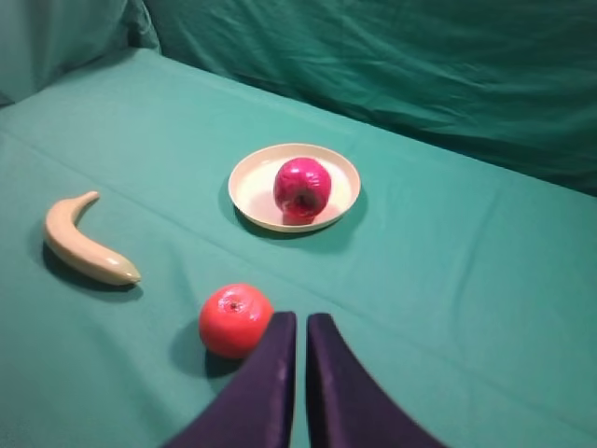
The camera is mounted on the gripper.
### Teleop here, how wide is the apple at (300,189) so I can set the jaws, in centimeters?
I'd put it at 7.3 cm.

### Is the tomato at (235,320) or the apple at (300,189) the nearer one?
The nearer one is the tomato.

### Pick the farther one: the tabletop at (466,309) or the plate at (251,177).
The plate.

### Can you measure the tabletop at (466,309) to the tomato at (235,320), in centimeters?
25.6 cm or so.

